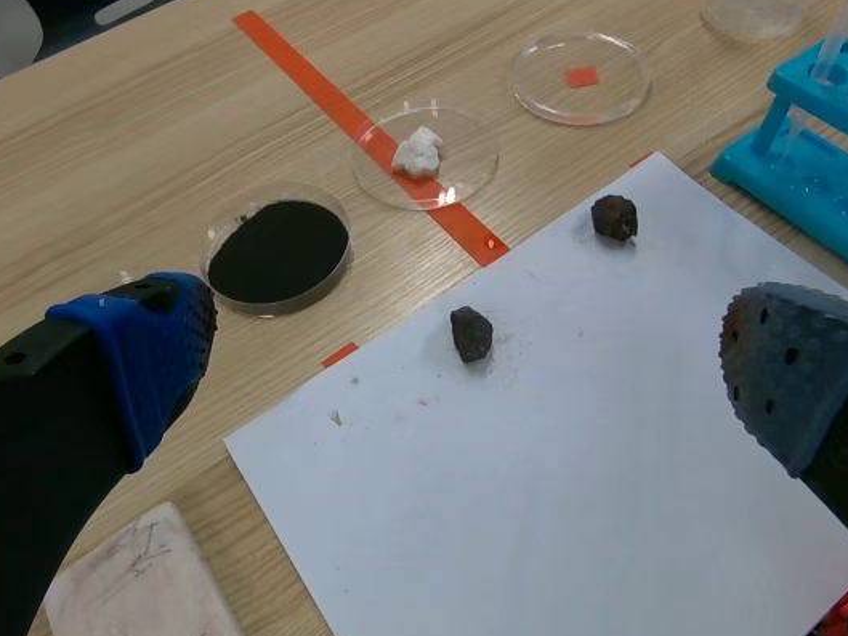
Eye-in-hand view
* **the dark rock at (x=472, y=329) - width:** 19 mm
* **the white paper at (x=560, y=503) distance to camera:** 276 mm
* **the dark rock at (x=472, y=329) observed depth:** 308 mm
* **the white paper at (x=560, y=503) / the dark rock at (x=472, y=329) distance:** 89 mm
